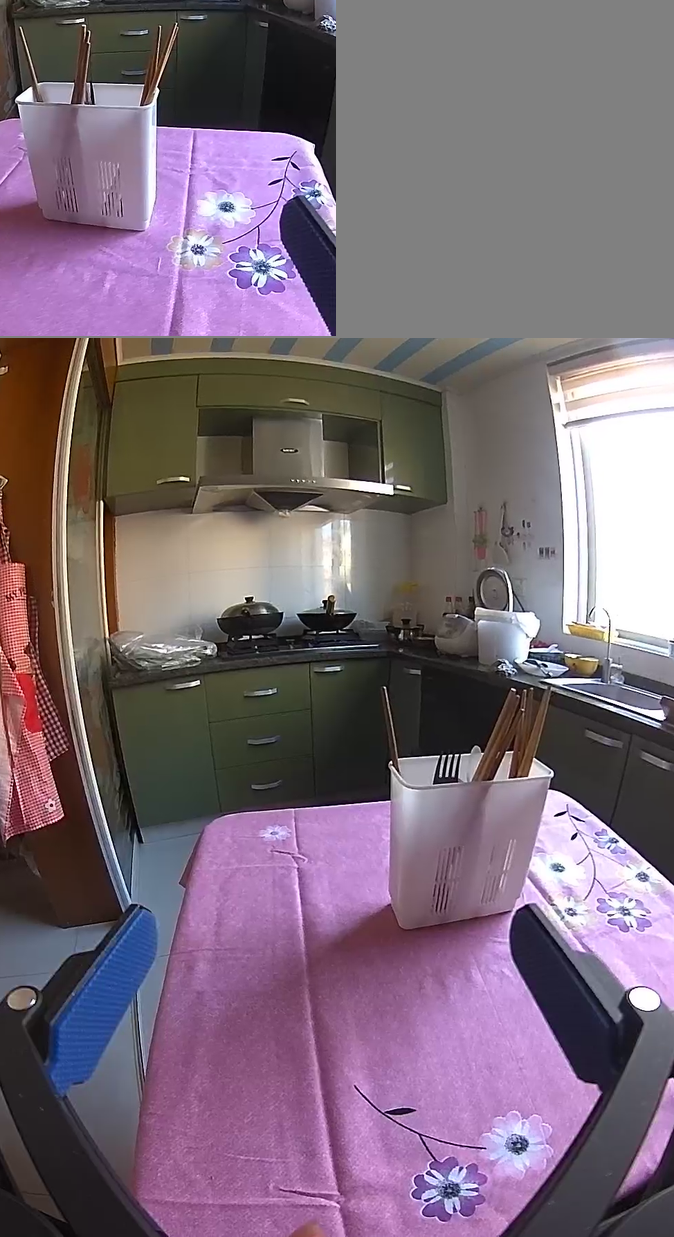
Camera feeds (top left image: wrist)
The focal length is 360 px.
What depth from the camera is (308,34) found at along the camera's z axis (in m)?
1.22

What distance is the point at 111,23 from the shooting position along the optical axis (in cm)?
175.3

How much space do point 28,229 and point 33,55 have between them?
5.342ft

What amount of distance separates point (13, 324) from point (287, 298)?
25.8 centimetres

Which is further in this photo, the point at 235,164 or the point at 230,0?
the point at 230,0

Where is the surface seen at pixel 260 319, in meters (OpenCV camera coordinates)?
(0.088, 0.143, 0.310)

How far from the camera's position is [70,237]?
40.2 cm

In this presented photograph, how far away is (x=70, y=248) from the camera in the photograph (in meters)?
0.39

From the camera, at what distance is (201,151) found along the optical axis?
576mm

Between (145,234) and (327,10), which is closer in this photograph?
(145,234)

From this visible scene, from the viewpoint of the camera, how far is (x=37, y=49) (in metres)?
1.77

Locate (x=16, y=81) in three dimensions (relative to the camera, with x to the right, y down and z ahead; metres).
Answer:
(-0.846, -0.465, 1.846)

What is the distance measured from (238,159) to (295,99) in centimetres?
100.8

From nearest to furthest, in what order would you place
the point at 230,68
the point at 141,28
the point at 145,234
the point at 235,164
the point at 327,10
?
the point at 145,234 < the point at 235,164 < the point at 327,10 < the point at 141,28 < the point at 230,68

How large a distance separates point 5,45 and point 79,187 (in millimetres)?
1585

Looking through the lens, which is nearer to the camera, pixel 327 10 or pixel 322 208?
pixel 322 208

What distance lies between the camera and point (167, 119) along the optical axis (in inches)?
82.99

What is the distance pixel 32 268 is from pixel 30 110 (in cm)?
16.8

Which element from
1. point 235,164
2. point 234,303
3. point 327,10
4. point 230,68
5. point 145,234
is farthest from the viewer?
point 230,68

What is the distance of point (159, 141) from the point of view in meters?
0.60

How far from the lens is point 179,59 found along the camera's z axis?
1.91 metres

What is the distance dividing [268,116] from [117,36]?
882 millimetres

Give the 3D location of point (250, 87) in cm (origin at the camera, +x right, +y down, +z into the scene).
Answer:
(46.1, -43.2, 193.5)
